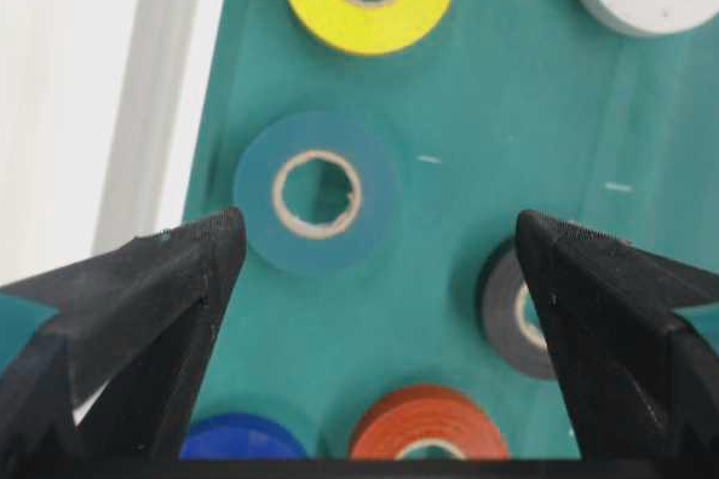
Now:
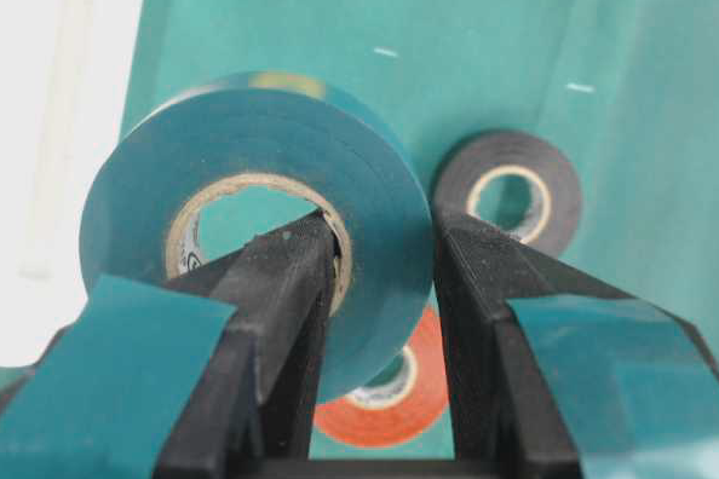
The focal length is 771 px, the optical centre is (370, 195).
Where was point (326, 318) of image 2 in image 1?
moved
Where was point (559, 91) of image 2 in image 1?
[598, 190]
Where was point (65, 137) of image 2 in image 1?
hidden
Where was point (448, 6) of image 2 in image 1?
[488, 115]
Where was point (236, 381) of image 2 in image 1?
on the gripper
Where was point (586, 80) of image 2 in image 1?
[623, 180]
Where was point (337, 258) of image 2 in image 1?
moved
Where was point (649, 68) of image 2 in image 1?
[683, 166]
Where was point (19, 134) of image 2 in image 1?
[78, 249]
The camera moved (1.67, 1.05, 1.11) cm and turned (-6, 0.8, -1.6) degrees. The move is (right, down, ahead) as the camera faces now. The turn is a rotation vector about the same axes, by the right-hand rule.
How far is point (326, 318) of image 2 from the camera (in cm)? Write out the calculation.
Match in image 1: it moved, so can't triangulate
Depth by eye ≈ 14.4 cm
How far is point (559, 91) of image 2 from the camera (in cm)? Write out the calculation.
Match in image 1: (598, 190)
Lens distortion: small
Corrected for the turn = (598, 190) rotated by (6, -0.8, 1.6) degrees = (589, 115)
Disparity in x = 589 - 559 = 30 px
Pixels from centre = 589 - 370 = 219 px
Depth = (focal length * move right - pixels from centre * move ahead) / disparity = (771 * 1.67 - 219 * 1.11) / 30 = (1287.57 - 243.09) / 30 = 1044.48 / 30 = 34.8 cm
